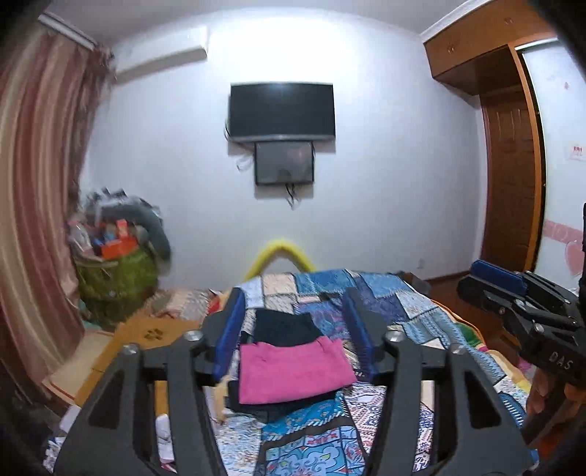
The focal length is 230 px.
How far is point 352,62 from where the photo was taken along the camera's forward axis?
137.6cm

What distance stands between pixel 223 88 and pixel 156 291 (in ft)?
5.430

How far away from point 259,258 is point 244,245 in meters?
0.150

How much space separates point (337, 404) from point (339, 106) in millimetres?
1734

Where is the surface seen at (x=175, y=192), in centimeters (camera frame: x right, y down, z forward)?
(-87.6, -32.2, 148.6)

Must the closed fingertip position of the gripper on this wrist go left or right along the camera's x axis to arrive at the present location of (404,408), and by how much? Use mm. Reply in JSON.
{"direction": "right", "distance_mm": 36}

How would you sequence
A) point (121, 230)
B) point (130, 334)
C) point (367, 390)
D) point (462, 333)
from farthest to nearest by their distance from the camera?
1. point (121, 230)
2. point (130, 334)
3. point (462, 333)
4. point (367, 390)

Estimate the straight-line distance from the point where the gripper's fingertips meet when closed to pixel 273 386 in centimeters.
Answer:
40.0

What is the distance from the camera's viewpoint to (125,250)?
3.794 feet

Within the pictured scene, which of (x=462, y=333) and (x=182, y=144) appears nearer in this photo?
(x=462, y=333)

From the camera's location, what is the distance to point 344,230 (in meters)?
1.687

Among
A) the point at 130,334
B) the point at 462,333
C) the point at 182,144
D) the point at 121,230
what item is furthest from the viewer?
the point at 182,144

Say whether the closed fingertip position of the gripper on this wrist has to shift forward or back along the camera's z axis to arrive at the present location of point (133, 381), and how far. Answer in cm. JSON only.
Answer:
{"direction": "back", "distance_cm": 7.4}

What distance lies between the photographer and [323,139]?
1.453 meters

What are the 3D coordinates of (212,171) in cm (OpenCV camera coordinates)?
(-58.4, -45.8, 148.6)

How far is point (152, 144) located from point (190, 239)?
2.683 ft

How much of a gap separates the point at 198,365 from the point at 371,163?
1.750m

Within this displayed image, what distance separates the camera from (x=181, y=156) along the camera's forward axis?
1.432 m

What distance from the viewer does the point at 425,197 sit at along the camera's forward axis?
5.610ft

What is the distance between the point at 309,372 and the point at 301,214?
1.273 m

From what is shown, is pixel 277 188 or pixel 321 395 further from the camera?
pixel 277 188

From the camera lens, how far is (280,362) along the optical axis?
477 mm

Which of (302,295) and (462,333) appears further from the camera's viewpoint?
(302,295)

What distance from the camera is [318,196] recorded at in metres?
1.605

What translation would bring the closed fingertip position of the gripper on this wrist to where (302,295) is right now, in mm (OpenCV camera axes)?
(33, 198, 730)

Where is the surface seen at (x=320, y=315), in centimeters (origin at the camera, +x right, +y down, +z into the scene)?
(9.5, 29.3, 78.6)

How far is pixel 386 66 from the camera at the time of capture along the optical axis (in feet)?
4.595
